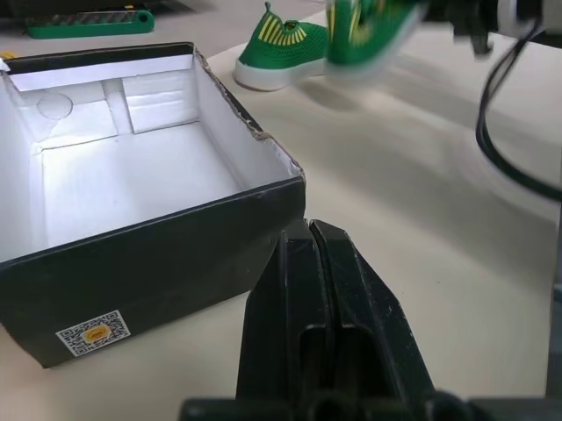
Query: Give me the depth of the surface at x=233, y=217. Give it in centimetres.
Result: Estimated at 15 centimetres.
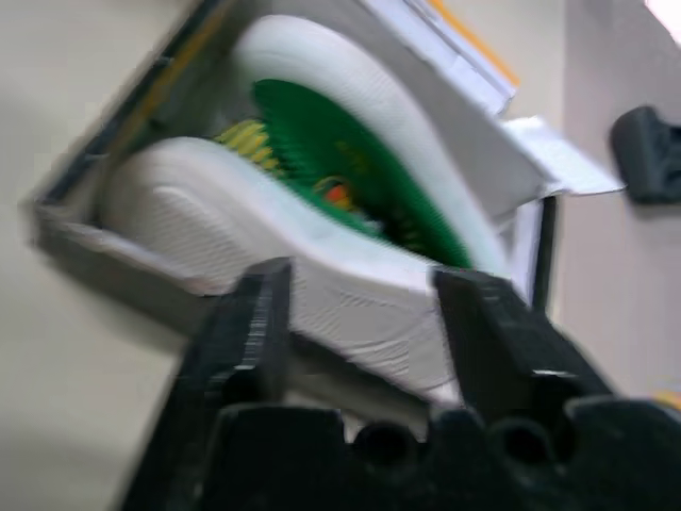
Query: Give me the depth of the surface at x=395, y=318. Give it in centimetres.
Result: Estimated at 14 centimetres.
